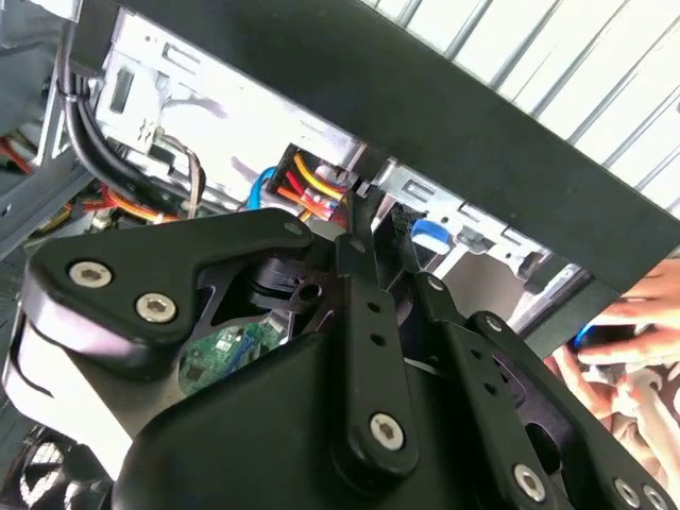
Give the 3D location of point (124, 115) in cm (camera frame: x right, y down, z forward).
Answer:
(-12.7, -8.2, 24.7)

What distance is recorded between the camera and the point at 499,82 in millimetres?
296

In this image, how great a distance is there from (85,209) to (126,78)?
103mm

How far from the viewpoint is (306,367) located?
0.077m

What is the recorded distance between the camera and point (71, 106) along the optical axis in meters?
0.168

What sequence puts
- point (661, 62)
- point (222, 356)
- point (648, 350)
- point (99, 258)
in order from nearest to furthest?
point (99, 258)
point (661, 62)
point (648, 350)
point (222, 356)

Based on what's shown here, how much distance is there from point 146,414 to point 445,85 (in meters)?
0.121

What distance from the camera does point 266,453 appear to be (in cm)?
6.0

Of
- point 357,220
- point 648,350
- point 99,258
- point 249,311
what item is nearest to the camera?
point 99,258

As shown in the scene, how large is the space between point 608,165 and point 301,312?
324mm

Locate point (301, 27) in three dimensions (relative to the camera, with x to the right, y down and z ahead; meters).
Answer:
(-0.011, -0.066, 0.123)

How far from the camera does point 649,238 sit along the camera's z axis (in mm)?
164

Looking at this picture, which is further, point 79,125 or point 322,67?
point 79,125

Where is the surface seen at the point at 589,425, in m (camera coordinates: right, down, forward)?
(0.056, 0.039, 0.094)

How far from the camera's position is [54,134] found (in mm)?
205

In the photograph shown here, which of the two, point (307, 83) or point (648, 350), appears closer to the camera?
point (307, 83)

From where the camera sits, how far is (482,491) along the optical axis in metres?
0.066

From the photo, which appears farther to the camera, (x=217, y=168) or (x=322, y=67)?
(x=217, y=168)

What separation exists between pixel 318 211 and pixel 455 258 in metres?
0.068

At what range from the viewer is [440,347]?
0.099m

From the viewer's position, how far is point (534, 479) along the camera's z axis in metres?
0.066

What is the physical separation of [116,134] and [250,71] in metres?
0.166

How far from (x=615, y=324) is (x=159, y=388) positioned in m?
0.416
